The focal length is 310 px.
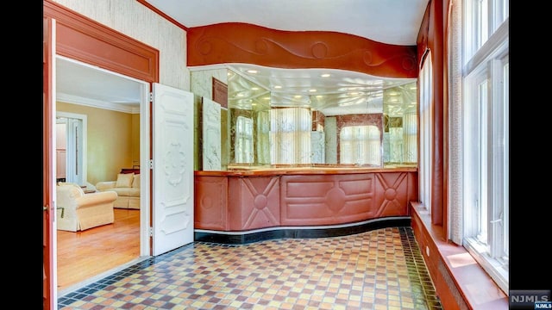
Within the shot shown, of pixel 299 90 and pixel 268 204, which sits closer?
pixel 268 204

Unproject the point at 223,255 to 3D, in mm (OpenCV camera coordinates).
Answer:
(-625, 1203, 3732)

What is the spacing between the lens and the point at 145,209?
370 centimetres

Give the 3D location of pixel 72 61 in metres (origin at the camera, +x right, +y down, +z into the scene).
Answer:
(-1.81, -0.83, 2.76)

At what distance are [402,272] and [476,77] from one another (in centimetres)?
197

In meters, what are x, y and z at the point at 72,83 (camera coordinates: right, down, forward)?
(-4.08, -1.44, 6.24)

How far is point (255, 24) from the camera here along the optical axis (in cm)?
427

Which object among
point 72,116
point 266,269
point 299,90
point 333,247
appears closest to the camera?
point 266,269

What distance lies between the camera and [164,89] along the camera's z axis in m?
3.75

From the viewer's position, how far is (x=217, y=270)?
10.5 feet

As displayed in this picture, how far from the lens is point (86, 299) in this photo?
8.48 feet

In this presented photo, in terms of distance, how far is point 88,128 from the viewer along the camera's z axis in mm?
8211

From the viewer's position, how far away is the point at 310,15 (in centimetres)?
398

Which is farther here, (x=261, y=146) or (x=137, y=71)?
(x=261, y=146)

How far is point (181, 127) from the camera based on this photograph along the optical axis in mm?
4020

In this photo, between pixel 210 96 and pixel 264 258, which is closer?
pixel 264 258

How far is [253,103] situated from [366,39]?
2092mm

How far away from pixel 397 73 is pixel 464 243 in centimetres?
351

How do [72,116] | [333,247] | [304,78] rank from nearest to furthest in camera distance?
[333,247] → [304,78] → [72,116]

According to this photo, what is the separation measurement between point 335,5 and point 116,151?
25.6 feet

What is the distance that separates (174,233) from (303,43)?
10.3 ft

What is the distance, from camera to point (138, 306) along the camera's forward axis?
8.00ft

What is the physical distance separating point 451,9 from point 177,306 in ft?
10.4
